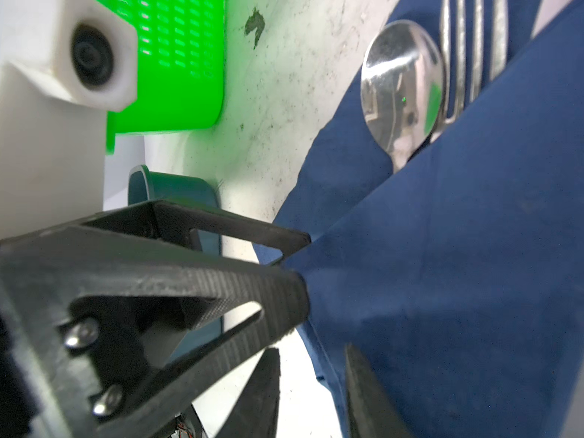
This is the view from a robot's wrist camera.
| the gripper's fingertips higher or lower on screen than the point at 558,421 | higher |
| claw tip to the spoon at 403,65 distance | 4.3 in |
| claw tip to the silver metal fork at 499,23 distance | 4.9 in |
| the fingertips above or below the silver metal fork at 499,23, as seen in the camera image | below |
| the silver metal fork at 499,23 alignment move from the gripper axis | right: 2.4 in / up: 4.0 in |
